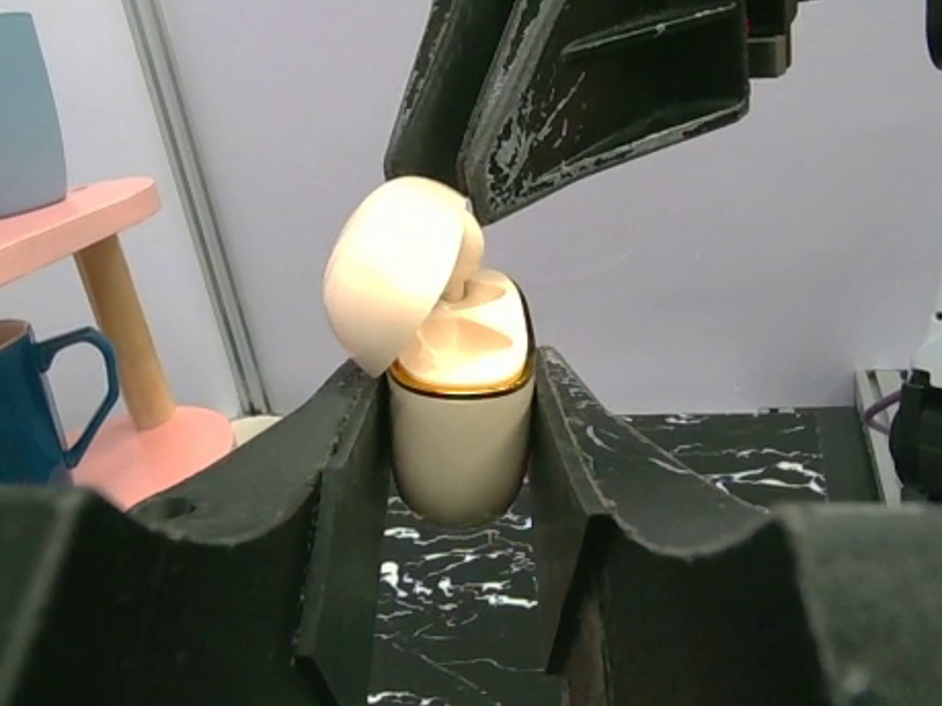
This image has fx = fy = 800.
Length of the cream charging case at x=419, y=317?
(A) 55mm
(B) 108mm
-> (A)
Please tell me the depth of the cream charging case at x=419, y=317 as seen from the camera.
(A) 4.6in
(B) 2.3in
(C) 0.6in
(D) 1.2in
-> (A)
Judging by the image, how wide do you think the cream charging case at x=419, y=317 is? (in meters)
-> 0.025m.
